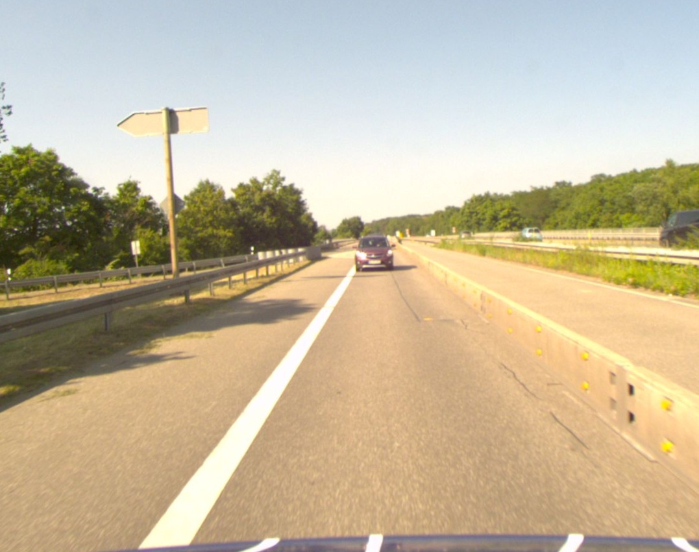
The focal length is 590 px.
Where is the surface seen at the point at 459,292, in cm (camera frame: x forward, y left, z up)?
(1322, -252, -36)

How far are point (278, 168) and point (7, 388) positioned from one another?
55244 millimetres

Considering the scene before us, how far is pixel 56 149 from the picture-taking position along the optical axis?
4152cm

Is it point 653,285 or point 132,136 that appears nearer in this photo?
point 653,285

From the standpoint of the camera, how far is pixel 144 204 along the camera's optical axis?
44.8 meters

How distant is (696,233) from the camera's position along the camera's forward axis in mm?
14968

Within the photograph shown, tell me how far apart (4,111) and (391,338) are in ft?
50.1

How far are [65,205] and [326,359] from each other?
121 feet

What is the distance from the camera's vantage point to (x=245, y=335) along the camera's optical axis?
410 inches

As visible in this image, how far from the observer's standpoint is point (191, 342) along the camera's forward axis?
32.2 ft

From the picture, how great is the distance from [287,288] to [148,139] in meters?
6.37

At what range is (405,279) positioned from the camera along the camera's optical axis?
813 inches

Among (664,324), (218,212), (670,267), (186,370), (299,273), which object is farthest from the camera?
(218,212)

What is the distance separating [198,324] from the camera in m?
11.9

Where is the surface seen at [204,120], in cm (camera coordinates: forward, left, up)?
(1828, 446, 482)

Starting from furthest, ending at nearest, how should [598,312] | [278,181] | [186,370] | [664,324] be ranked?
[278,181] → [598,312] → [664,324] → [186,370]

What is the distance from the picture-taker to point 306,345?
9212mm

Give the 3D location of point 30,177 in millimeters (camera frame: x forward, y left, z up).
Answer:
(39221, 20631, 6521)

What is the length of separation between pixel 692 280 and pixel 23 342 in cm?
1263

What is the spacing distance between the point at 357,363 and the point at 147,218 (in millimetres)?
41317

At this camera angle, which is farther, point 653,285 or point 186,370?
point 653,285

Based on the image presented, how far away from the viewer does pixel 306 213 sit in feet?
229
